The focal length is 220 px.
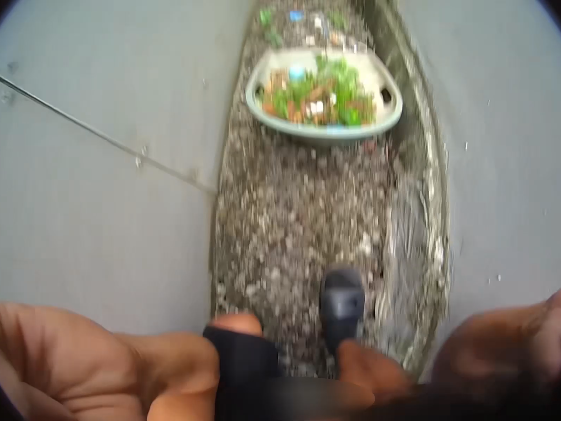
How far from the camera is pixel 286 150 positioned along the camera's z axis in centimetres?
59.7

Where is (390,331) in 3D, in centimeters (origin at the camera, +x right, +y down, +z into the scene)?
(28.5, 31.5, 44.2)

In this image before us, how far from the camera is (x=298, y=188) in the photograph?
0.591 m

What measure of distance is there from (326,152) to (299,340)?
547mm

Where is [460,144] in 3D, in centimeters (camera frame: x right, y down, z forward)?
(34.3, -12.2, 28.7)

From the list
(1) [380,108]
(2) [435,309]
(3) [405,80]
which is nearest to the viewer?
(2) [435,309]

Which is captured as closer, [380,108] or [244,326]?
[244,326]

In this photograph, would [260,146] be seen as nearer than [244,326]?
No

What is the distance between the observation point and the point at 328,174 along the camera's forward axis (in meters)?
0.583

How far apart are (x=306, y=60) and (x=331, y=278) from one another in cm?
64.7

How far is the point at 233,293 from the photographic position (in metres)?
0.556

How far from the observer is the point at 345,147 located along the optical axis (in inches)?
23.03

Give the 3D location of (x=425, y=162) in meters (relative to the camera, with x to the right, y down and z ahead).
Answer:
(0.318, -0.103, 0.387)

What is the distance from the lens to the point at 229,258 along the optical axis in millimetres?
565

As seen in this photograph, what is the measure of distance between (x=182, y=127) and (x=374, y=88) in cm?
55.4

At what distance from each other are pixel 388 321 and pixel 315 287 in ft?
0.754

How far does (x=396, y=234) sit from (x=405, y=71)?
17.11 inches

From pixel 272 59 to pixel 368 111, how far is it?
354 mm

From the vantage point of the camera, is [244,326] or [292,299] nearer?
[244,326]

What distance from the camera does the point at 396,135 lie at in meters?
0.513

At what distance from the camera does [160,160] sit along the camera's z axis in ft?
0.917

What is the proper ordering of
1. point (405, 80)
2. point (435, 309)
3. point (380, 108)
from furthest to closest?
point (380, 108) > point (405, 80) > point (435, 309)

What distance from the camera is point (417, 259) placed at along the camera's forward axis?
1.284 ft
